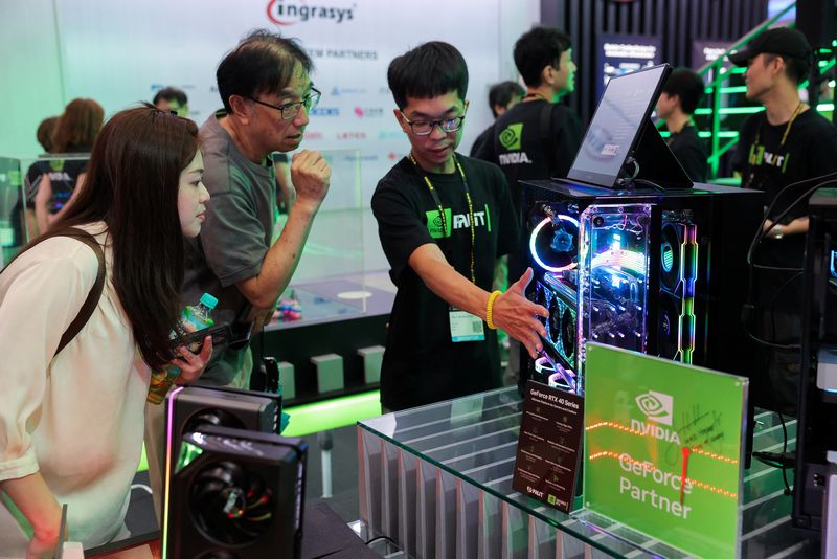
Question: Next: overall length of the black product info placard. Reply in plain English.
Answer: That's around 0.18 meters.

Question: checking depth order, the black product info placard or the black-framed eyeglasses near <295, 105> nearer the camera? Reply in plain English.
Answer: The black product info placard, it seems.

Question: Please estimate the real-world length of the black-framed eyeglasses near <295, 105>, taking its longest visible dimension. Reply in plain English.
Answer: 0.16 meters or so.

